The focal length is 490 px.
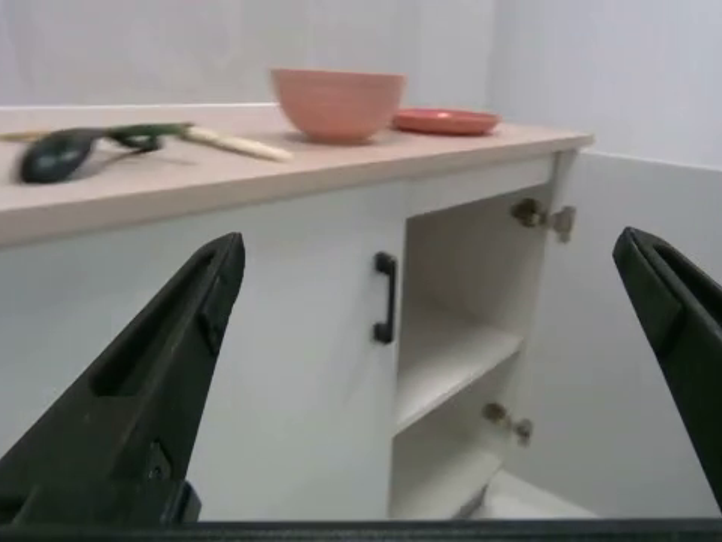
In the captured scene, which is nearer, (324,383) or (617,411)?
(324,383)

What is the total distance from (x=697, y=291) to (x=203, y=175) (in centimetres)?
34.3

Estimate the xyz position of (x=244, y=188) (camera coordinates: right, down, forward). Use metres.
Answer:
(-0.086, -0.061, 0.371)

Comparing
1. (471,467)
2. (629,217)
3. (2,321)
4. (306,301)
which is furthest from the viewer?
(471,467)

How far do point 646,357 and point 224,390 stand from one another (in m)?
0.67

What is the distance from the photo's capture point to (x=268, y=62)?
3.303 ft

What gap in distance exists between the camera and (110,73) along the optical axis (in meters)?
0.83

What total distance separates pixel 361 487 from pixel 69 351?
0.40 meters

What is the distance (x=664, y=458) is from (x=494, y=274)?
0.42 meters

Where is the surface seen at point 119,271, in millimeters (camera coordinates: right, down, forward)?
(-159, 1, 335)

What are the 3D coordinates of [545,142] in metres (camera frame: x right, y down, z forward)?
(0.256, -0.179, 0.664)

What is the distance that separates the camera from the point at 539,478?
3.063 ft

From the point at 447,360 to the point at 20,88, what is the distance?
781mm

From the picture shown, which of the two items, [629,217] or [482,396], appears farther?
[482,396]

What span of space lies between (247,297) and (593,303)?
61.0 cm

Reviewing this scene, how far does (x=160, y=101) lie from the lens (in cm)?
90.1

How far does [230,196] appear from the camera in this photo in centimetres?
36.5

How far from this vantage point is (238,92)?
0.99m

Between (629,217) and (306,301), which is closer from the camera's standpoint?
(306,301)

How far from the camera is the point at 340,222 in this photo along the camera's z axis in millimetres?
460

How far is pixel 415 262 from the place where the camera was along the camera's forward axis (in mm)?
996

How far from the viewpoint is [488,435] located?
0.98 metres

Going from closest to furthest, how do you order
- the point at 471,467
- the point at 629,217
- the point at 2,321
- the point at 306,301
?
the point at 2,321
the point at 306,301
the point at 629,217
the point at 471,467
